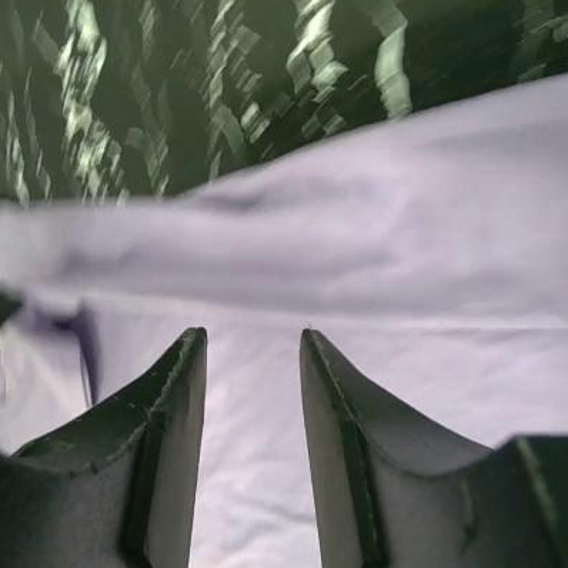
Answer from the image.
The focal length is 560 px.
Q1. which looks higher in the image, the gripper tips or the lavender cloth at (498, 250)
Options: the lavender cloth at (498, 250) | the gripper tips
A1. the lavender cloth at (498, 250)

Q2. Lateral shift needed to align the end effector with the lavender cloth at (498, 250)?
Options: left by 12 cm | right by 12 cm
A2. right by 12 cm

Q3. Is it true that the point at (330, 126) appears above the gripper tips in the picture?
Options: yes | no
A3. yes

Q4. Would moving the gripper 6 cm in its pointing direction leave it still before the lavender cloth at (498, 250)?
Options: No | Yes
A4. Yes

